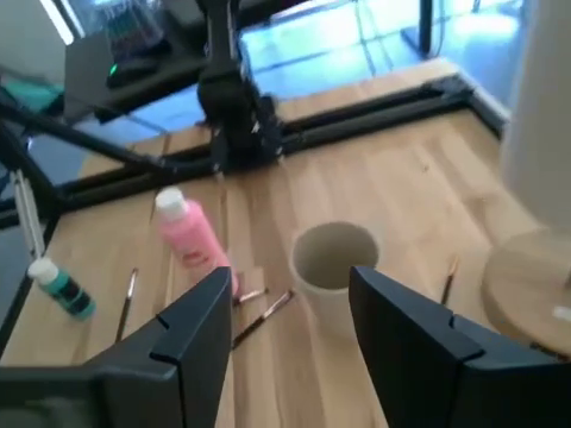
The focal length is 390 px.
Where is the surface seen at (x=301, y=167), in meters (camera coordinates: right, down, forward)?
(0.024, -0.076, 0.626)

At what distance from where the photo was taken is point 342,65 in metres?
2.609

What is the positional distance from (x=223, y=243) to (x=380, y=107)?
0.363m

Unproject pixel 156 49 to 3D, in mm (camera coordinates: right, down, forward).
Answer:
(-317, -403, 921)

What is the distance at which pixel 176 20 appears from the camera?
39.41 inches

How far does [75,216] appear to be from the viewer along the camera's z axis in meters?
0.662

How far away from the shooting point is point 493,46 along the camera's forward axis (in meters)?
2.406

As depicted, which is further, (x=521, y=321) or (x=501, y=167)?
(x=521, y=321)

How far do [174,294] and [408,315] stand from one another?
462 millimetres

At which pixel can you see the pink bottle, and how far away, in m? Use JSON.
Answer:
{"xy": [190, 232], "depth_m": 0.383}

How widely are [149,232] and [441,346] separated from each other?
1.896 ft

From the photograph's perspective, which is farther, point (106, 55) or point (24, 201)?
point (106, 55)

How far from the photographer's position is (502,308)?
366 millimetres

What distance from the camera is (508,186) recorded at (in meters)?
0.288

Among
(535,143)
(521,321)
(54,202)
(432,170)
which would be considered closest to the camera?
(535,143)

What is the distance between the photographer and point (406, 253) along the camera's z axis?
1.541 ft

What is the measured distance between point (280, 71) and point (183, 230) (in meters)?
2.563

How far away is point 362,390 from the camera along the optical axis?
1.214ft
